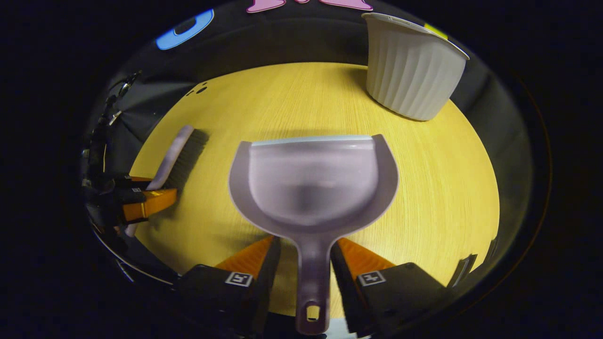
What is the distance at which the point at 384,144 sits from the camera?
0.517 feet

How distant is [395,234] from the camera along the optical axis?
0.520 feet

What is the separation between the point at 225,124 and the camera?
11.08 inches

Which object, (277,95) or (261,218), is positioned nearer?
(261,218)

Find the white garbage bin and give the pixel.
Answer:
[412, 75]

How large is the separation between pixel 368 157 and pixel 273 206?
133 millimetres

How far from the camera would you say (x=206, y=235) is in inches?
7.31

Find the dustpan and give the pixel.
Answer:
(313, 186)

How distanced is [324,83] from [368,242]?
14.90 inches

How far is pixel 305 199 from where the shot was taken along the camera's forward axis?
170 millimetres

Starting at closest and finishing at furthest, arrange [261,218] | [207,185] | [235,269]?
[235,269]
[261,218]
[207,185]

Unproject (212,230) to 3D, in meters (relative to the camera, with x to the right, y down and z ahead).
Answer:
(-0.140, 0.100, 0.189)

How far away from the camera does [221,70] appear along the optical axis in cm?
39.1

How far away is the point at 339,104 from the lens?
266mm

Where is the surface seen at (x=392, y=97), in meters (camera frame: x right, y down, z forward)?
(0.169, -0.162, 0.213)

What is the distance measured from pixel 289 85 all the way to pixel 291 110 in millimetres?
115

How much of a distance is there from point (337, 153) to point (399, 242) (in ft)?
0.537

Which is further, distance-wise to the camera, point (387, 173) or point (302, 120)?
point (302, 120)

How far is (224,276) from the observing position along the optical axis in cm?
6.1
